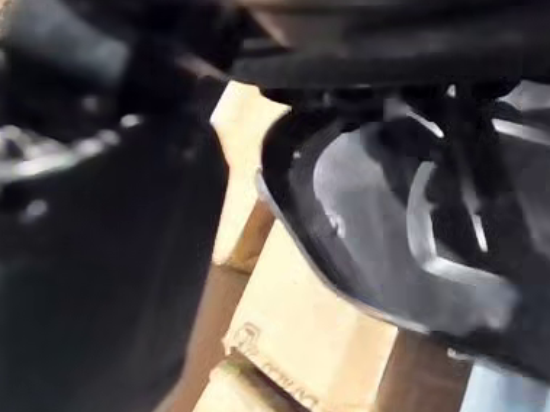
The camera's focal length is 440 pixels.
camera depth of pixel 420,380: 8.7 in
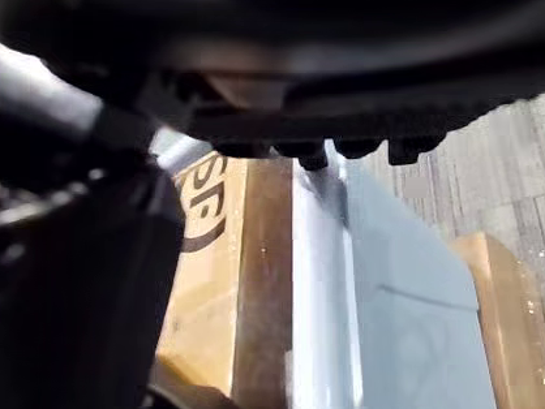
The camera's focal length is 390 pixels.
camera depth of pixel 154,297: 2.6 in
